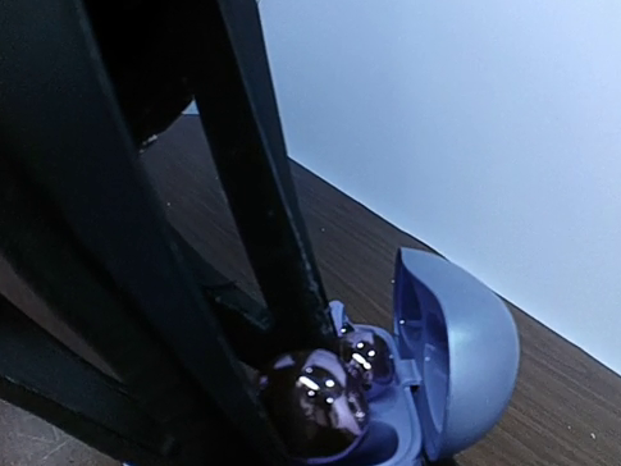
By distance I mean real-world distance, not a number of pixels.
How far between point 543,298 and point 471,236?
0.135 meters

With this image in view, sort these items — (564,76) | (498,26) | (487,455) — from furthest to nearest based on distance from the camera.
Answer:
1. (498,26)
2. (564,76)
3. (487,455)

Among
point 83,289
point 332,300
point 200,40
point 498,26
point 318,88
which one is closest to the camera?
point 83,289

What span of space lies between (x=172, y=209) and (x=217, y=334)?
1.444 feet

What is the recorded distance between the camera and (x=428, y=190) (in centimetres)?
60.9

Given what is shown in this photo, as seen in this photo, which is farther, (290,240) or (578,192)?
(578,192)

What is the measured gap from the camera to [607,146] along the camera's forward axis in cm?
44.4

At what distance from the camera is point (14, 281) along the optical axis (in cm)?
28.8

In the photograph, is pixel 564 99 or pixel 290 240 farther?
pixel 564 99

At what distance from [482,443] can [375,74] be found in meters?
0.526

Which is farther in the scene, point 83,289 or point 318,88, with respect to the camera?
point 318,88

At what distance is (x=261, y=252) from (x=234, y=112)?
0.97 inches

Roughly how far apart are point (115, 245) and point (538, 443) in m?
0.400

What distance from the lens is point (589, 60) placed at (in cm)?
43.6

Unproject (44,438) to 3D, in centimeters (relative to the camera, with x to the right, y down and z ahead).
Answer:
(-15.4, 12.0, 20.0)

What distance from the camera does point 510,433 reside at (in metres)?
0.321

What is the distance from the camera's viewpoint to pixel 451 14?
1.759 ft

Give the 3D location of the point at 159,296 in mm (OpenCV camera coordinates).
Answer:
(-15, 6, 41)

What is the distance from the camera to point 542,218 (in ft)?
1.683

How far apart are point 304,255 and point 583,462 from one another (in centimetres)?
39.4

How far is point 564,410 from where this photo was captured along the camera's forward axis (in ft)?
1.194

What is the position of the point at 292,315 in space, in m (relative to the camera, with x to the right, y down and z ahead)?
(-0.003, 0.015, 0.079)

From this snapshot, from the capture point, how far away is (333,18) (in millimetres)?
656
